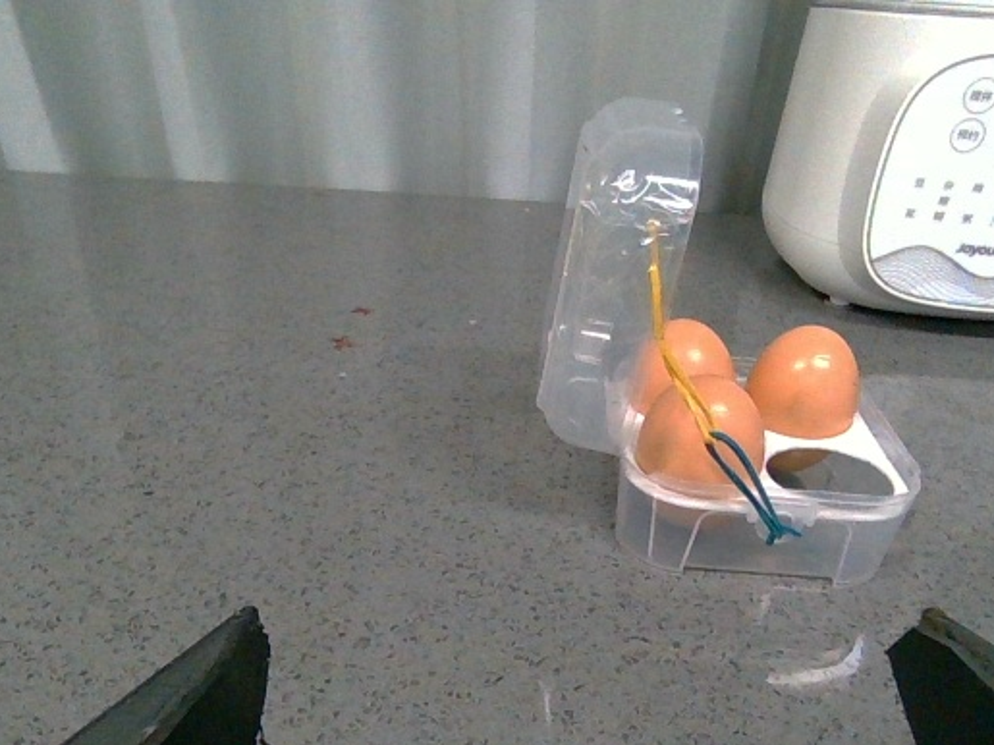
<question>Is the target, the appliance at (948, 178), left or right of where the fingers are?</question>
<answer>Right</answer>
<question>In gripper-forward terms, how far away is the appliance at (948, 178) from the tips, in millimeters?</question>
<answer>Approx. 361 millimeters</answer>
